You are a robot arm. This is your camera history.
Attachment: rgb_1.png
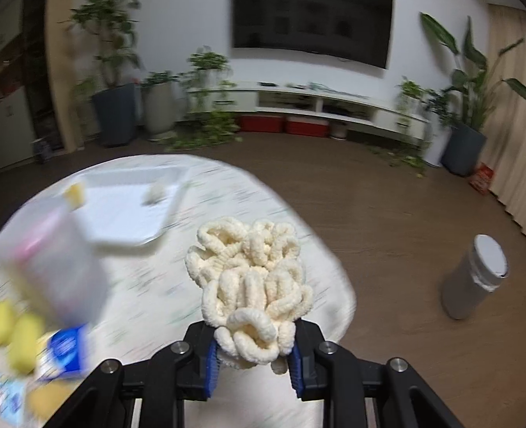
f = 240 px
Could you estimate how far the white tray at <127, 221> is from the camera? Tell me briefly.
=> The camera is 32.7 centimetres from the white tray at <127, 221>.
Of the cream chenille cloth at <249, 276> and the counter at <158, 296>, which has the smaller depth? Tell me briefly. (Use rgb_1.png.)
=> Looks like the cream chenille cloth.
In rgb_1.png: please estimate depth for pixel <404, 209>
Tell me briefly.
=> 122.6 centimetres or so.
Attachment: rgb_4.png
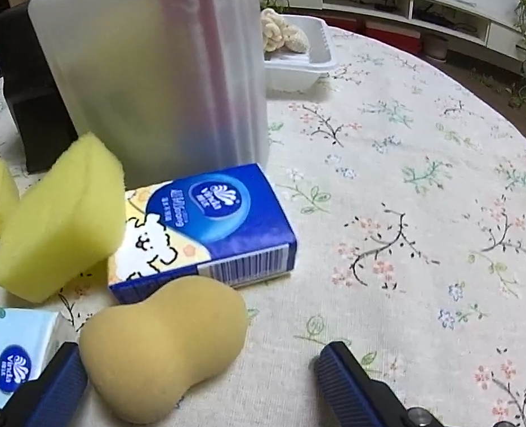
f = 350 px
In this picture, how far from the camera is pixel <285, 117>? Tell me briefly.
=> Estimated at 24.3 centimetres.
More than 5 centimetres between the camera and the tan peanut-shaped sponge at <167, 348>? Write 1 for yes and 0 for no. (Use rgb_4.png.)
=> 1
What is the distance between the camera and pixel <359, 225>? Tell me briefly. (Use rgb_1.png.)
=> About 108.7 centimetres.
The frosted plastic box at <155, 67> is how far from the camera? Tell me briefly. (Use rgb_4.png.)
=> 12.8 centimetres.
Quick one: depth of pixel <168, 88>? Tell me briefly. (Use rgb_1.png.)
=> That's 157.1 centimetres.
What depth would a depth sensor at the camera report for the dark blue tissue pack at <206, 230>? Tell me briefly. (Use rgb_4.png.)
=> Approximately 12.9 centimetres.
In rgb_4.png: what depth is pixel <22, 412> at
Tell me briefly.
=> About 5.9 centimetres.
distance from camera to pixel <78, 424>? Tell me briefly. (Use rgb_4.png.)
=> Estimated at 9.4 centimetres.
